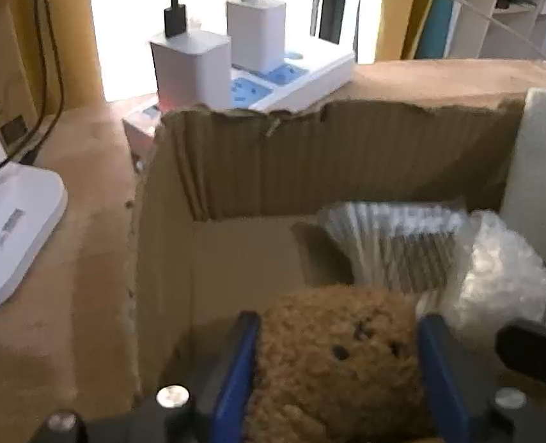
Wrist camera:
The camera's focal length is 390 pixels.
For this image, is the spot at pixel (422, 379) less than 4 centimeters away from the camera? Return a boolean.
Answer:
false
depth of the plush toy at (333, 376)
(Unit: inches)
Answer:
3.8 inches
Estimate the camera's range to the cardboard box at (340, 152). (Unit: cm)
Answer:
17.5 centimeters
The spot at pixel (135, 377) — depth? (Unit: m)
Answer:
0.095 meters
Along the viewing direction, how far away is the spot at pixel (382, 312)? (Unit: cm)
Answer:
11.3 centimeters
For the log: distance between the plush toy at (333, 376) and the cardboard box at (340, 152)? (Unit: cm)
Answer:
10.8 centimeters
